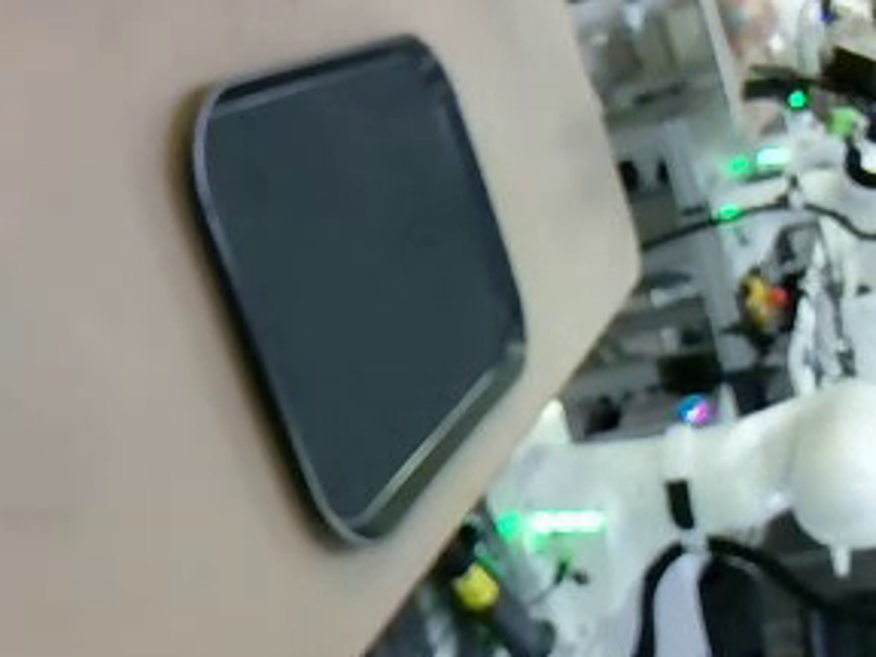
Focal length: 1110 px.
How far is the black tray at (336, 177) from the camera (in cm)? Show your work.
True size ≈ 25.7 cm
Edges: (297, 68), (433, 475)
Apparent size = √((433 - 297)² + (475 - 68)²) = 429 px
Depth = focal length × true size / apparent size = 1110 × 25.7 / 429 = 66.5 cm
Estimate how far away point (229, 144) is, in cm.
55.8
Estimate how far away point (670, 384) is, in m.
2.85
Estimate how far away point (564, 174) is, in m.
1.04
